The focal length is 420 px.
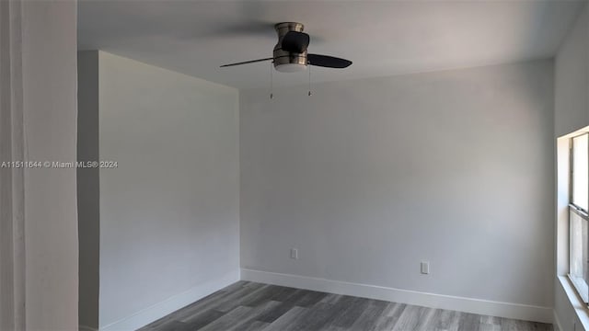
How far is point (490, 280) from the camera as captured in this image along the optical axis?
410 cm

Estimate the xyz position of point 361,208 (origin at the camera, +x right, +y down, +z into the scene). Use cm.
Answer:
(74, 47, 468)

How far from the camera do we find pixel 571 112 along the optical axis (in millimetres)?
2838

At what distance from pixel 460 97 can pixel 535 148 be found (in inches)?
32.2

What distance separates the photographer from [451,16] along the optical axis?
2.64m

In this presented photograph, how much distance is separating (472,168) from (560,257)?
1071 millimetres

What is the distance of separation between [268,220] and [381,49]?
2.61 m

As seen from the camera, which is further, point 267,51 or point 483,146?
point 483,146

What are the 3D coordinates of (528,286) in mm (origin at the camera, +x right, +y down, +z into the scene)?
(2186, 1129, 3949)

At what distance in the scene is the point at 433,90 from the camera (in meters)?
4.29

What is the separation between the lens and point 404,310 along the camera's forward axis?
426cm

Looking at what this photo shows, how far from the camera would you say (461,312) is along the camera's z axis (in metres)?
4.18

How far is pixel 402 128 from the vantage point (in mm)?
4438

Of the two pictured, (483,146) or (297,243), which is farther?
(297,243)

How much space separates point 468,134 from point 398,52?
1223 mm

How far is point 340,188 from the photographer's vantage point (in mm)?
4781

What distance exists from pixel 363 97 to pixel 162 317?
307cm

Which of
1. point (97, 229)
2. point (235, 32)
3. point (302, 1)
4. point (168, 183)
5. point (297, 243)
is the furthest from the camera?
point (297, 243)

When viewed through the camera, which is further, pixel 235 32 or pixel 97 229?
pixel 97 229

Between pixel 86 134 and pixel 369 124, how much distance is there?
2773mm

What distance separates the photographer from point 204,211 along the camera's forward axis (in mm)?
4730

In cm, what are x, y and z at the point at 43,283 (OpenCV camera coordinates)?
(-29, 14, 49)

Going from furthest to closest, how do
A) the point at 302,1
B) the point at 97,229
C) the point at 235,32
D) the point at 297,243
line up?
the point at 297,243
the point at 97,229
the point at 235,32
the point at 302,1
